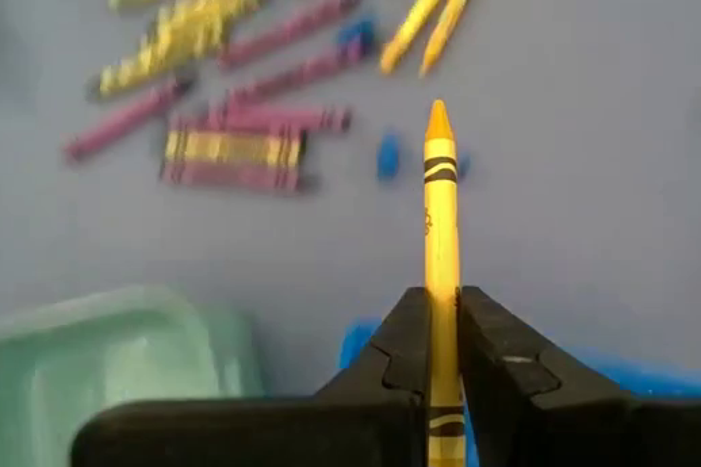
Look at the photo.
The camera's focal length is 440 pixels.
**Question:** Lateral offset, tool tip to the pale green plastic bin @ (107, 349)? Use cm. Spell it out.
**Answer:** left eighteen centimetres

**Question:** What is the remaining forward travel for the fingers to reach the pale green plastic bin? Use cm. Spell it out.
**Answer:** eleven centimetres

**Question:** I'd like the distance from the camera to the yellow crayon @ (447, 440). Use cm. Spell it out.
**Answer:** nine centimetres

